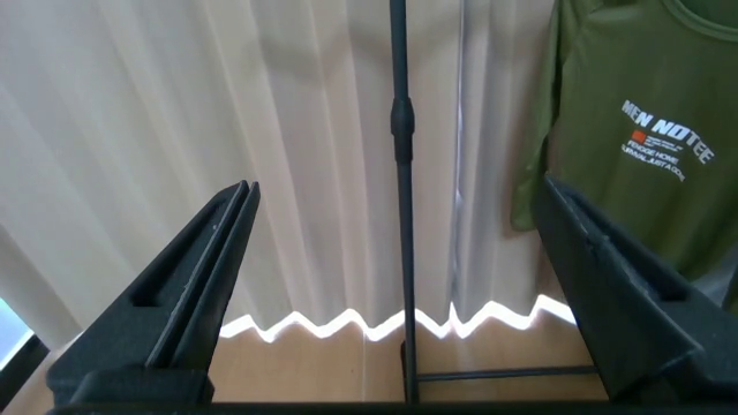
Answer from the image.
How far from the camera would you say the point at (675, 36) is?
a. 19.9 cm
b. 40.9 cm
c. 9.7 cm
b.

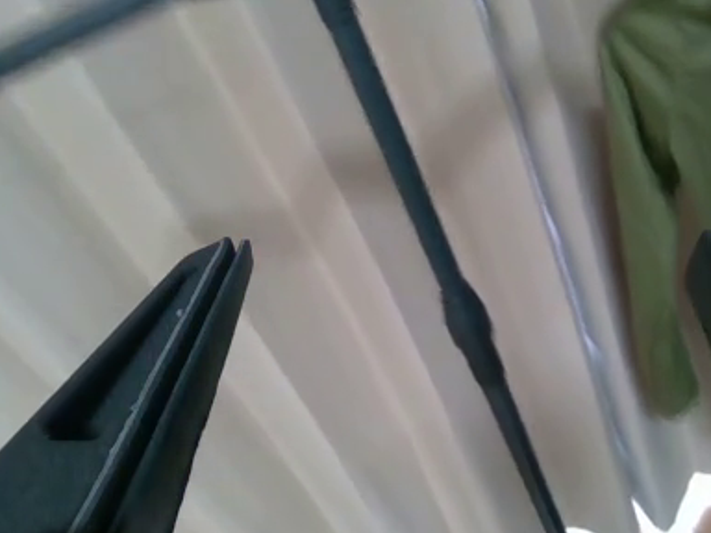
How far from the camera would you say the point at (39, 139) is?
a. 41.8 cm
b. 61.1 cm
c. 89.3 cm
b.

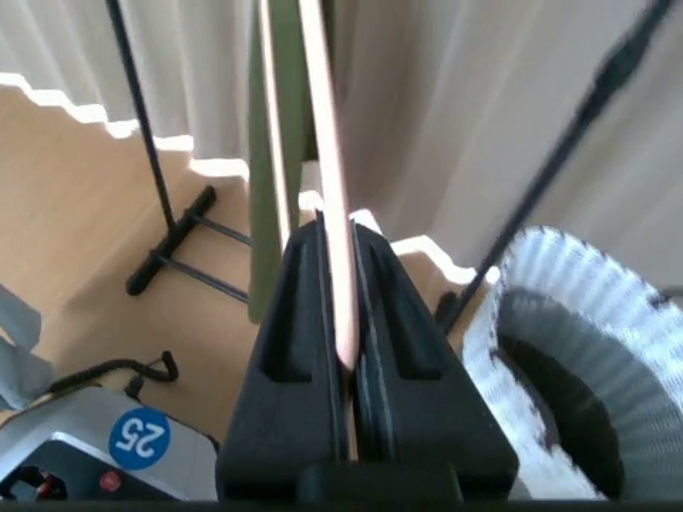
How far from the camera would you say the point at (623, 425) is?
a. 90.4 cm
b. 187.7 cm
a.

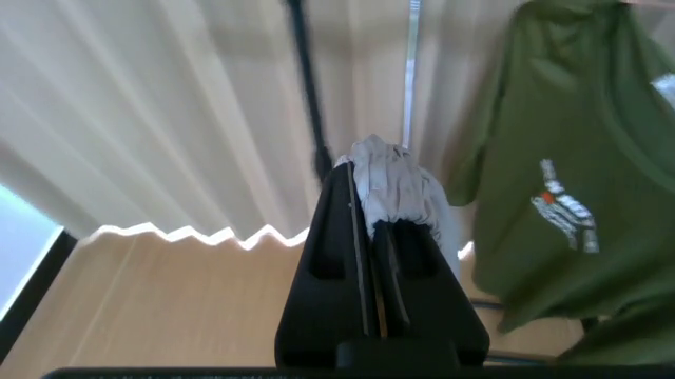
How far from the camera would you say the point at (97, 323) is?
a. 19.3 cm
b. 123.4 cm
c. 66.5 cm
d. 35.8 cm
b.

